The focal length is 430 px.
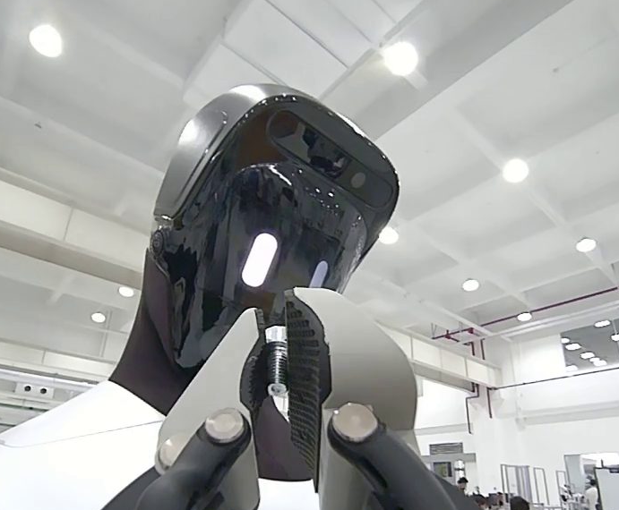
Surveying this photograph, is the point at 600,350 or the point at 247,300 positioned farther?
the point at 600,350

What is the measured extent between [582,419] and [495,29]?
532.6 centimetres

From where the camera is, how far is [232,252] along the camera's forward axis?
30.7 cm

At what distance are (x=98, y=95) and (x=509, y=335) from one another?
22.162ft

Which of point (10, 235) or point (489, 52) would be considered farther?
point (10, 235)

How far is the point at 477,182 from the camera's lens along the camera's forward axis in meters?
5.325

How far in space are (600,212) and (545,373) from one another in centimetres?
274.5

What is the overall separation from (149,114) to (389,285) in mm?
4000

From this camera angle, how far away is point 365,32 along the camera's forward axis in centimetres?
417.8

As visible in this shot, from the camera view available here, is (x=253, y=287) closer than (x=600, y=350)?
Yes

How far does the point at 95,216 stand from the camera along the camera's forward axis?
5771 millimetres

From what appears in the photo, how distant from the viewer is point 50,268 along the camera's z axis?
5856mm

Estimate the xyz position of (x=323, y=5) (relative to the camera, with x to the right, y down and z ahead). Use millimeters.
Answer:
(100, -2137, 4016)

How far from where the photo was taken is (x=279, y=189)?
1.018ft

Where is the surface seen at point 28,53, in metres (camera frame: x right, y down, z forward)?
(-2.599, -1.841, 4.188)

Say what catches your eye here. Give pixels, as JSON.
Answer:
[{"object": "threaded bolt", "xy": [275, 363]}]

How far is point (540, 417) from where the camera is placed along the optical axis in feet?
20.707

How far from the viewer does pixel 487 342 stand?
7479 mm
